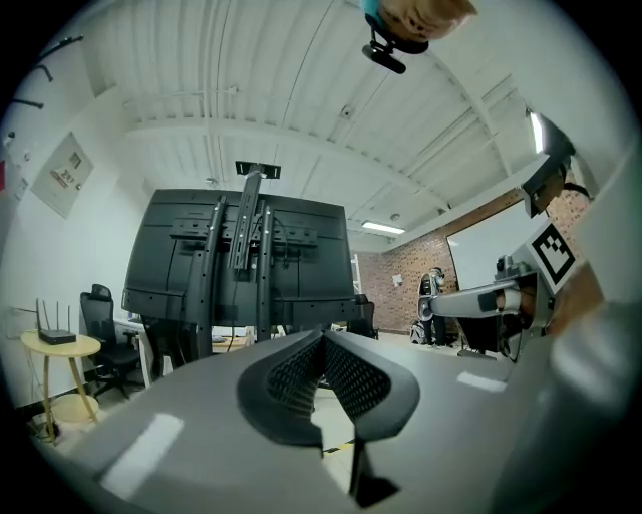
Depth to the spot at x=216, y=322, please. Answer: 49.3 cm
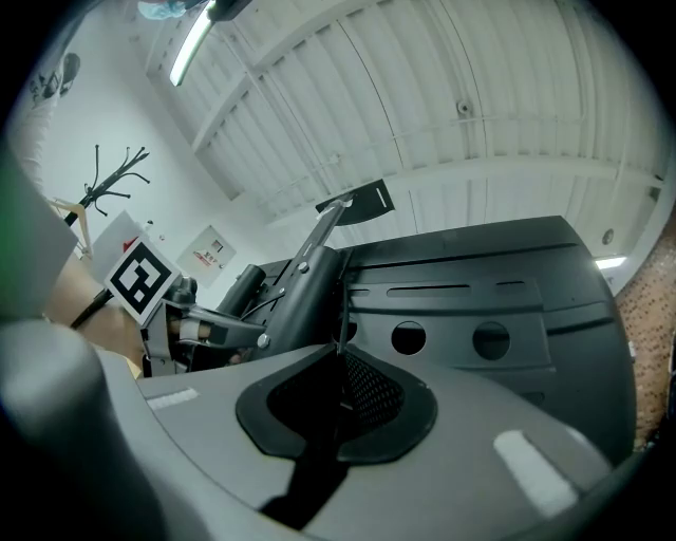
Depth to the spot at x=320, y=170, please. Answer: 146.3 cm
